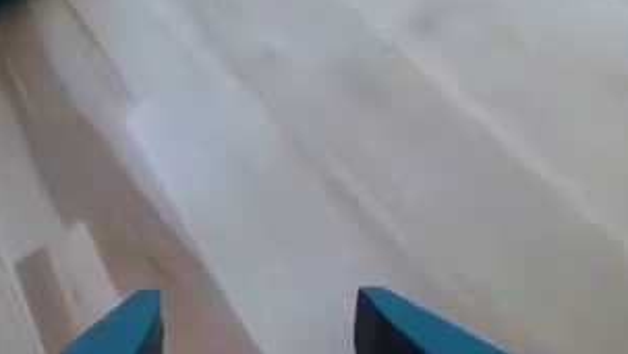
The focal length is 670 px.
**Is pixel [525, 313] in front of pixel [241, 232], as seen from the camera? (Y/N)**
Y

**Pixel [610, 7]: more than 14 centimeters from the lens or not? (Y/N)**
Y

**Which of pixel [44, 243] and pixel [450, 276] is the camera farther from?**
pixel [44, 243]

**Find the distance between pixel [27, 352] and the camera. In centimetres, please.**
around 29.8 centimeters

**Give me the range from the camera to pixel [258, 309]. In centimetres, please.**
around 28.5 centimeters

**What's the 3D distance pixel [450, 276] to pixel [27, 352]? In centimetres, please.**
around 19.3 centimeters

